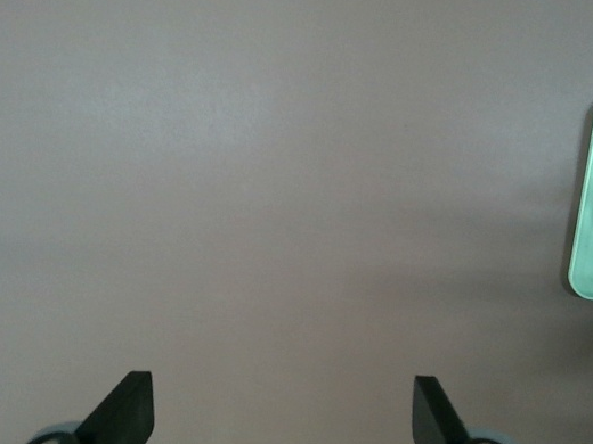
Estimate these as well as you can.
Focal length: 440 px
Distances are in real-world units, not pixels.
The distance of the spot at [48, 354] from the spot at [575, 244] is about 0.742m.
From the viewpoint of this photo, the spot at [311, 124] is 0.569m away.
The spot at [171, 71] sits 0.571m from the camera.
The camera is separated from the spot at [443, 52] by 0.547m.
The spot at [171, 71] and the spot at [311, 124] are 0.191m apart.
Checking the spot at [575, 244] against the spot at [32, 411], the one with less depth is the spot at [575, 244].
From the lens, the spot at [48, 354] is about 0.637m away.
The camera is separated from the spot at [97, 189] by 0.599m.
